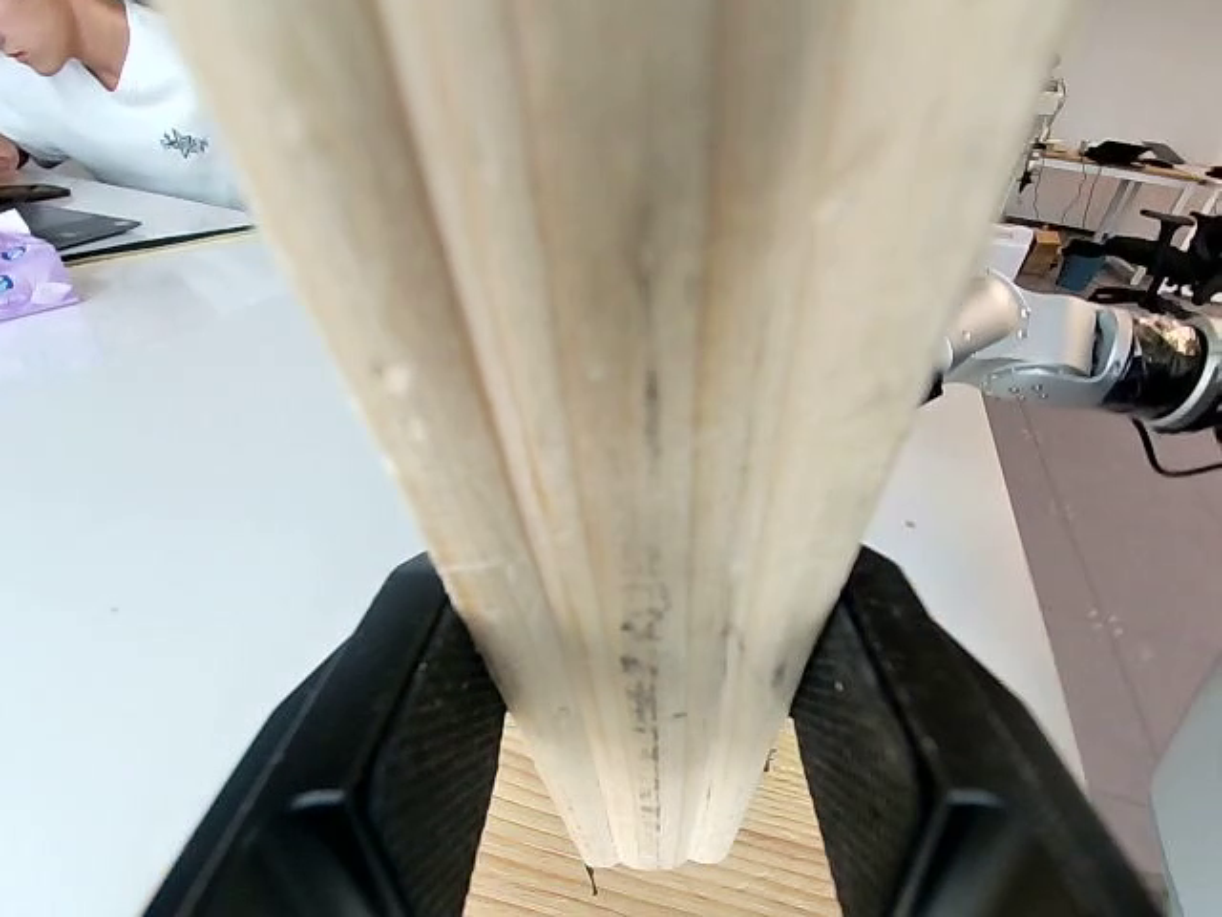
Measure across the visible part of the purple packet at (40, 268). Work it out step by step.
Real span ≈ 7.3 cm
Endpoints: (40, 239), (40, 312)
Apparent span = 312 − 239 = 73 px
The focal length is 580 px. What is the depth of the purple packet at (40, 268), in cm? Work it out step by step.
Distance = focal length × real span / apparent span = 580 × 7.3 / 73 = 58.0 cm
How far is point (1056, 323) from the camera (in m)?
0.35
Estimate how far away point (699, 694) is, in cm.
7.4
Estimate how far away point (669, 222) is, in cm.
4.0
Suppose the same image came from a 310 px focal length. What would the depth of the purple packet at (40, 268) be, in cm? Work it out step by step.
Distance = focal length × real span / apparent span = 310 × 7.3 / 73 = 31.0 cm
